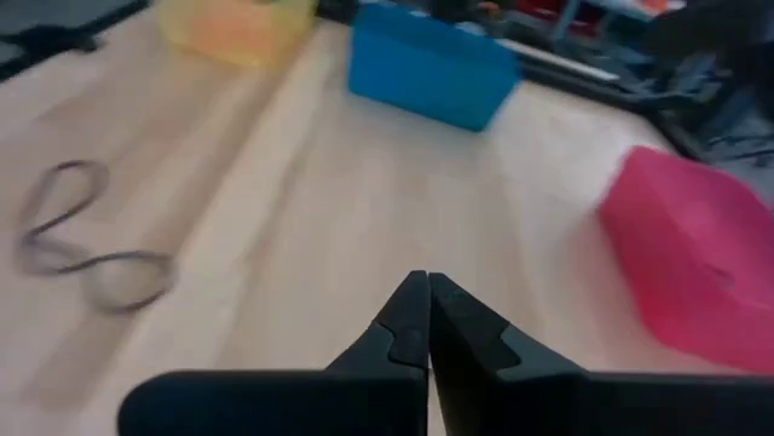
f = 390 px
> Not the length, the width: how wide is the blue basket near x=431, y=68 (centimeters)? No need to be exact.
roughly 17 cm
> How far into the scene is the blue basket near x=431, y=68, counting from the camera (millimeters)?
roughly 400 mm
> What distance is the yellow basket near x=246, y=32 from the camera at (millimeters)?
roughly 386 mm
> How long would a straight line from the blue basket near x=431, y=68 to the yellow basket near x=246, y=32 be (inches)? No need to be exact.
roughly 7 in
